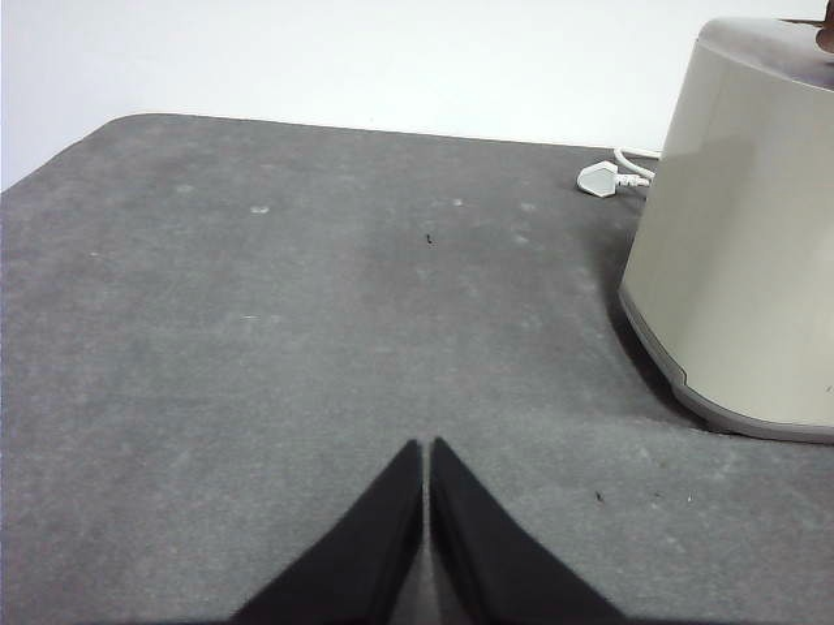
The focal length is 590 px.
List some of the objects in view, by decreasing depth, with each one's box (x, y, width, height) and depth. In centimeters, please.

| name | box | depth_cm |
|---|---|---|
| white power plug | [577, 160, 73, 38] | 59.0 |
| beige rounded appliance | [620, 20, 214, 423] | 27.4 |

